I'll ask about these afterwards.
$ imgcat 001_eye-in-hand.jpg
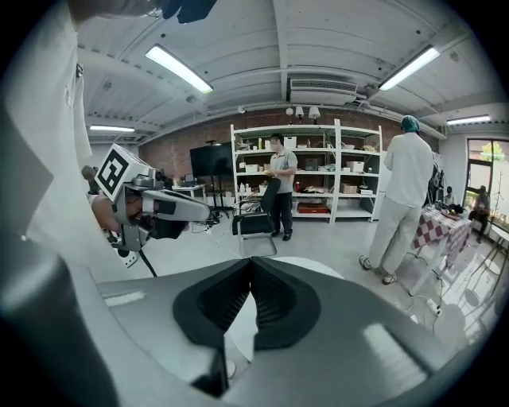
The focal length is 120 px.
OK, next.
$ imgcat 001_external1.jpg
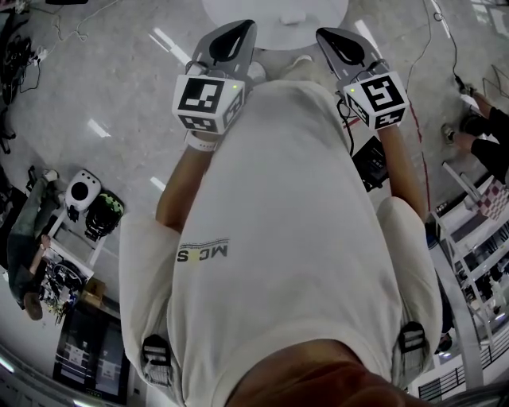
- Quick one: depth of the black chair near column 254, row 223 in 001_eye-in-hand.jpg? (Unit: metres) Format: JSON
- {"estimate_m": 1.60}
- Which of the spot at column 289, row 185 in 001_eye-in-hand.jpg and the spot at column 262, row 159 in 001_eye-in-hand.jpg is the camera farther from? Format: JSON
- {"estimate": "spot at column 262, row 159 in 001_eye-in-hand.jpg"}
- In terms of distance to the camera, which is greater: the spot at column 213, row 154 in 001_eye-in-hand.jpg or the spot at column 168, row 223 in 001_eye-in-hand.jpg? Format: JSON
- {"estimate": "spot at column 213, row 154 in 001_eye-in-hand.jpg"}
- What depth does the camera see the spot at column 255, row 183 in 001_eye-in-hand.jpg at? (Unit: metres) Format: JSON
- {"estimate_m": 3.19}
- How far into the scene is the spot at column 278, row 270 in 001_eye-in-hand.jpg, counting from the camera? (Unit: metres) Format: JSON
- {"estimate_m": 0.08}
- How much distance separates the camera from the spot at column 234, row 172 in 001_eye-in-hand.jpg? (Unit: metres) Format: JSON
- {"estimate_m": 2.85}
